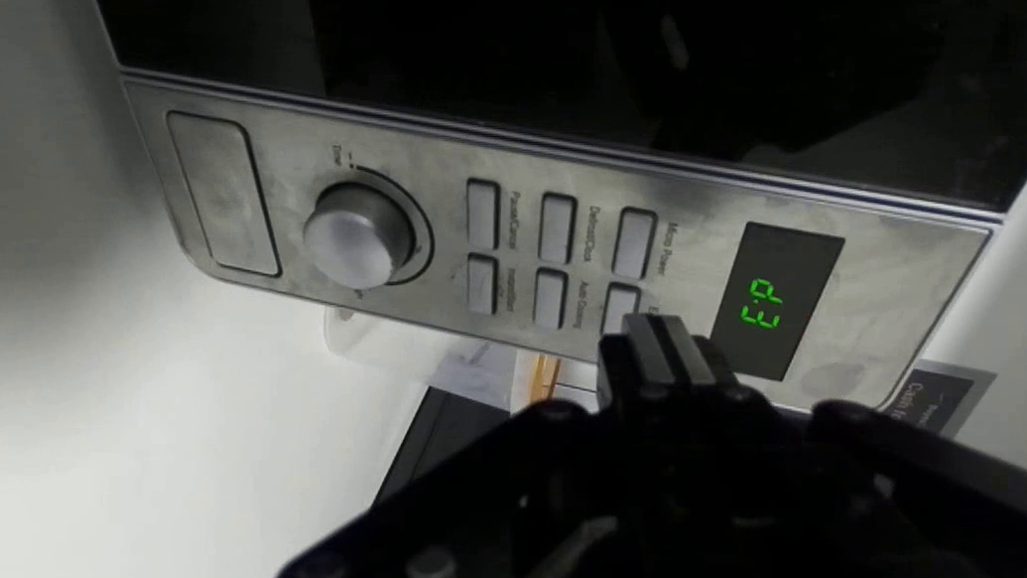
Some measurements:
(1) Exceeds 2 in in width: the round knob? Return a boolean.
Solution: False
